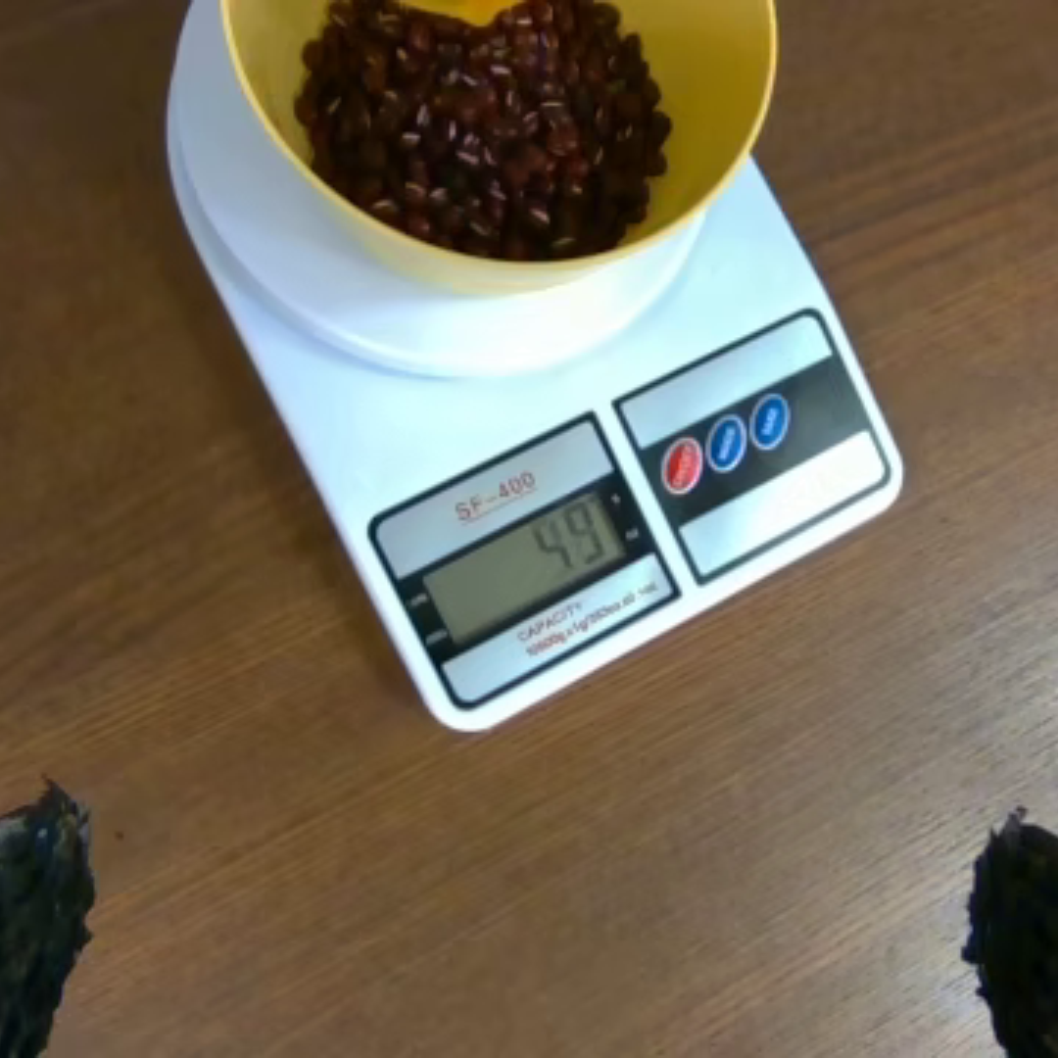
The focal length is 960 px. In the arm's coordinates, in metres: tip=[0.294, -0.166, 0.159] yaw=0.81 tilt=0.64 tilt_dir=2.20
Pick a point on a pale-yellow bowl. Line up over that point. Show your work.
Pale-yellow bowl: at (695, 74)
Going straight down, the gripper lands at: (457, 760)
Gap right in the image ≈ 0.051 m
Gap up in the image ≈ 0.170 m
Image right, in the arm's axes = (cos(yaw), sin(yaw)) = (cos(0.81), sin(0.81)) = (0.689, 0.724)
Image up, in the arm's axes = (-sin(yaw), cos(yaw)) = (-0.724, 0.689)
Move = gap right * image right + gap up * image up = 0.051 * (0.689, 0.724) + 0.170 * (-0.724, 0.689) = (-0.088, 0.154) m
Goal = tip + move = (0.294, -0.166) + (-0.088, 0.154) = (0.206, -0.012) m
Distance to move = sqrt((-0.088)^2 + 0.154^2) = 0.177 m
Lined up to begin with (within 0.02 m)? 0.177 >= 0.02, so no
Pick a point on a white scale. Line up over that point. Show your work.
White scale: at (589, 445)
Going straight down, the gripper lands at: (457, 760)
Gap right in the image ≈ 0.032 m
Gap up in the image ≈ 0.084 m
Image right, in the arm's axes = (cos(yaw), sin(yaw)) = (cos(0.81), sin(0.81)) = (0.689, 0.724)
Image up, in the arm's axes = (-sin(yaw), cos(yaw)) = (-0.724, 0.689)
Move = gap right * image right + gap up * image up = 0.032 * (0.689, 0.724) + 0.084 * (-0.724, 0.689) = (-0.039, 0.081) m
Goal = tip + move = (0.294, -0.166) + (-0.039, 0.081) = (0.255, -0.085) m
Distance to move = sqrt((-0.039)^2 + 0.081^2) = 0.090 m
Lined up to begin with (within 0.02 m)? 0.090 >= 0.02, so no
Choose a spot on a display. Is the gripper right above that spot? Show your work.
Display: at (556, 548)
Going straight down, the gripper lands at: (457, 760)
Gap right in the image ≈ 0.024 m
Gap up in the image ≈ 0.056 m
Image right, in the arm's axes = (cos(yaw), sin(yaw)) = (cos(0.81), sin(0.81)) = (0.689, 0.724)
Image up, in the arm's axes = (-sin(yaw), cos(yaw)) = (-0.724, 0.689)
Move = gap right * image right + gap up * image up = 0.024 * (0.689, 0.724) + 0.056 * (-0.724, 0.689) = (-0.024, 0.056) m
Goal = tip + move = (0.294, -0.166) + (-0.024, 0.056) = (0.270, -0.110) m
Distance to move = sqrt((-0.024)^2 + 0.056^2) = 0.061 m
Lined up (within 0.02 m)? 0.061 >= 0.02, so no
